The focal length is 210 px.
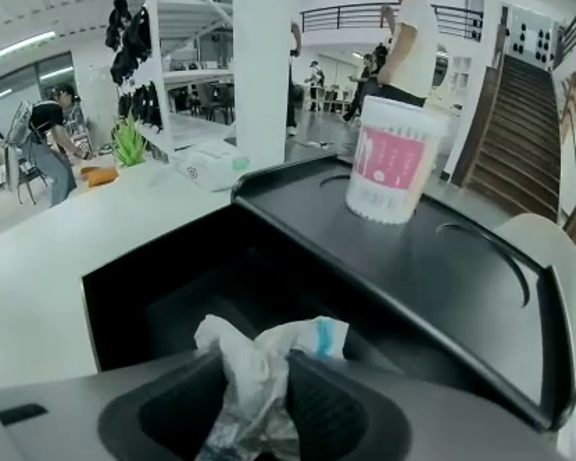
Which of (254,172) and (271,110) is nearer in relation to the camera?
(254,172)

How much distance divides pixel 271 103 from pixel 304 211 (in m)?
1.299

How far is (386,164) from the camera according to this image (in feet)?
0.410

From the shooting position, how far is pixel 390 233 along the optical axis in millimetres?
136

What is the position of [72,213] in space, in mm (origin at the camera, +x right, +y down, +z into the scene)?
(-363, -39, 248)

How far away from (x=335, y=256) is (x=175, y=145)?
4.701 feet

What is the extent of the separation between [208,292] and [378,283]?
0.127 metres

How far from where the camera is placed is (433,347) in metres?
0.081

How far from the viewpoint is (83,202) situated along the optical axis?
10.96 inches

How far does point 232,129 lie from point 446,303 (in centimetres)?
155.7

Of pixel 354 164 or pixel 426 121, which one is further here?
pixel 354 164

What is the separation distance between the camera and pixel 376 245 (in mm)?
126

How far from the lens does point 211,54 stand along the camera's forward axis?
15.588 ft

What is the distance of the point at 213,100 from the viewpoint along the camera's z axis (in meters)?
3.142

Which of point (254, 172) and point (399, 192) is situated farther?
point (254, 172)

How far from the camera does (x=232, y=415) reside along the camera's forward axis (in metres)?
0.080

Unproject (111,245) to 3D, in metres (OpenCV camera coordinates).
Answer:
(-0.209, 0.014, 0.197)

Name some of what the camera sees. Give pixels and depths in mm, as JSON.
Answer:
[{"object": "crumpled white wrapper", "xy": [253, 372], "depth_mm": 86}, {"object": "pink label", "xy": [390, 172], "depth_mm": 126}]
